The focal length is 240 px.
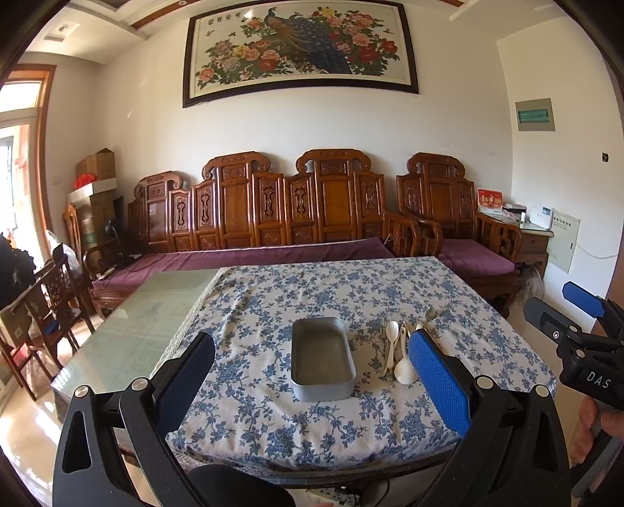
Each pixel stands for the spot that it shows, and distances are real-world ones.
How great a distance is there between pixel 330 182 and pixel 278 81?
0.873 m

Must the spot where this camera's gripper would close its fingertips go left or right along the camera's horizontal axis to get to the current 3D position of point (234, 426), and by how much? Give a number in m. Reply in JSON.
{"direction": "left", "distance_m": 0.141}

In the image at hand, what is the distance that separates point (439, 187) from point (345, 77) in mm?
1078

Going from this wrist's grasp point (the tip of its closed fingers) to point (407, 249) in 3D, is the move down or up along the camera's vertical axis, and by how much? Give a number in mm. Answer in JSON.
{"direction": "up", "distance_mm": 119}

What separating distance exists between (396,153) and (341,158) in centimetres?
42.9

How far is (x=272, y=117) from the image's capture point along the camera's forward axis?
1.469 meters

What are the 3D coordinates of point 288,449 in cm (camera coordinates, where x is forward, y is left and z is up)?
(31.1, 3.9, -30.4)

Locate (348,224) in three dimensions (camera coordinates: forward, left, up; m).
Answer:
(1.633, -0.257, 0.280)

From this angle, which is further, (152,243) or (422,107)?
(152,243)

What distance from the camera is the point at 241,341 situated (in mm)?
580

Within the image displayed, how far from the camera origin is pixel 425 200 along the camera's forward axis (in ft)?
5.215

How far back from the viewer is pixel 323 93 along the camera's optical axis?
4.593 feet

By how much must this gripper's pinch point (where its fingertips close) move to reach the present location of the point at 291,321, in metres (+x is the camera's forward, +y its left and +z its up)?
(0.525, 0.056, -0.123)

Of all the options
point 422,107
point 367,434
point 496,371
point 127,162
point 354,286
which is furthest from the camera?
point 127,162

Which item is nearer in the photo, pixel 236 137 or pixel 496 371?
pixel 496 371

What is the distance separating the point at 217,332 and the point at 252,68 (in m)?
1.782

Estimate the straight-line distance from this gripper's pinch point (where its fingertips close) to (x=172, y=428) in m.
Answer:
0.089

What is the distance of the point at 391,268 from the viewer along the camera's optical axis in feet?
3.124

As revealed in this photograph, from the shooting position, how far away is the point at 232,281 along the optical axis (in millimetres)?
884

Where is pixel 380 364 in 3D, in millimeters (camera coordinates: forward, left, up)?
(489, -154, -221)

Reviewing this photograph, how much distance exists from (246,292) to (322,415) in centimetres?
53.3

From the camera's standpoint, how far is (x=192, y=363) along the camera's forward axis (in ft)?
0.298

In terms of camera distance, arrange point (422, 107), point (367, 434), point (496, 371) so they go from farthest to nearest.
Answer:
1. point (422, 107)
2. point (496, 371)
3. point (367, 434)

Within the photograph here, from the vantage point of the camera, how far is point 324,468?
300 millimetres

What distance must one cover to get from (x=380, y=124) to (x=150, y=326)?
5.925 ft

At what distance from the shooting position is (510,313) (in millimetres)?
1277

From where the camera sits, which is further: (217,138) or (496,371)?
(217,138)
